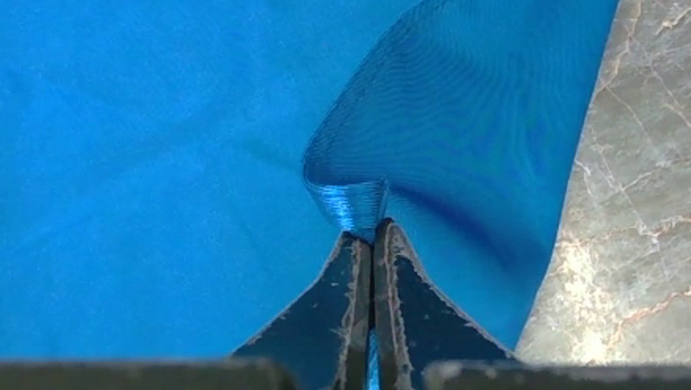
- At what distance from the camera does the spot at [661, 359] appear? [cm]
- Around 26.5 cm.
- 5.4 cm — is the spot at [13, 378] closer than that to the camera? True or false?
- True.
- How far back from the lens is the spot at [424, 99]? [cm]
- Around 28.1 cm.
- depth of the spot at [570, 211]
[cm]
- Around 27.1 cm.
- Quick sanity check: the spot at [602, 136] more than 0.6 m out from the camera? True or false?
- False.
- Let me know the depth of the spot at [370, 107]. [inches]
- Around 11.3 in.
